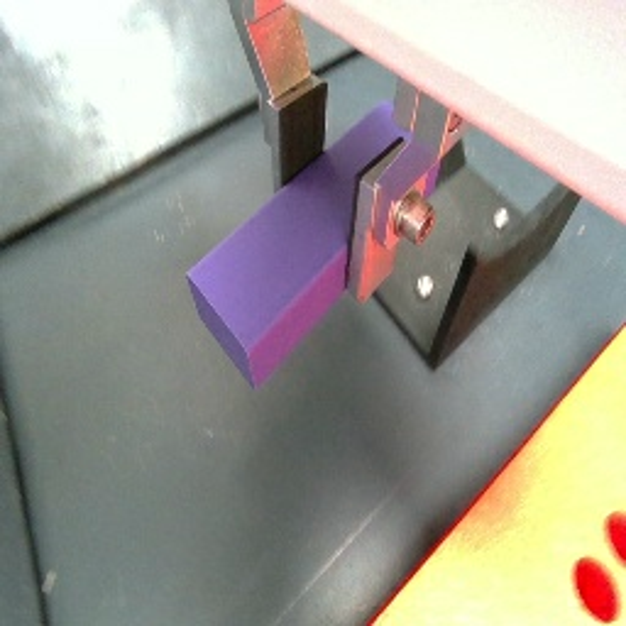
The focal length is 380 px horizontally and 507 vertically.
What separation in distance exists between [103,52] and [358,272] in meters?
0.25

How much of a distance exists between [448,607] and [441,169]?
0.22 metres

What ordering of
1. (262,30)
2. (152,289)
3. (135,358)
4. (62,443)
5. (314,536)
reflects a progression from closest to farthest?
(262,30), (314,536), (62,443), (135,358), (152,289)

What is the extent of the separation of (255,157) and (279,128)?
169 mm

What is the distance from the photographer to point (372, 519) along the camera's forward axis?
0.612ft

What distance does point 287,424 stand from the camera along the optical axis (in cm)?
20.8

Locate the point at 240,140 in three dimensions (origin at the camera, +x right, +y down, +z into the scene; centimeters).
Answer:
(-5.4, -10.9, 31.8)

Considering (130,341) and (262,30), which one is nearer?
(262,30)

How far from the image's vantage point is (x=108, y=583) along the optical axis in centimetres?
17.4

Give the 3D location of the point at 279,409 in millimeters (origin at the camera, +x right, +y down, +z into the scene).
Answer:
(-14, 39, 212)

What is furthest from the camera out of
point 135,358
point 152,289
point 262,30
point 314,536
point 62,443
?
point 152,289

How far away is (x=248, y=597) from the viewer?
172 mm

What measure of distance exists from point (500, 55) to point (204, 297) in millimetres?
106

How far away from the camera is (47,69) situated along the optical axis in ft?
0.86

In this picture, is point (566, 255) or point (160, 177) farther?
point (160, 177)

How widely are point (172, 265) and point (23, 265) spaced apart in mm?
103

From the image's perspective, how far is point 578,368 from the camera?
22.3 centimetres

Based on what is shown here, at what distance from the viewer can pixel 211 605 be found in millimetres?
171

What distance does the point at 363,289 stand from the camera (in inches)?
6.01

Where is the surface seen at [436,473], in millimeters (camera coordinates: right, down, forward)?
(67, 61, 196)

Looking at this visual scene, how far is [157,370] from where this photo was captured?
223 millimetres

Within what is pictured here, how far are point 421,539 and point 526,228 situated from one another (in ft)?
0.42

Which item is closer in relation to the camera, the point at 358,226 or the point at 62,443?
the point at 358,226
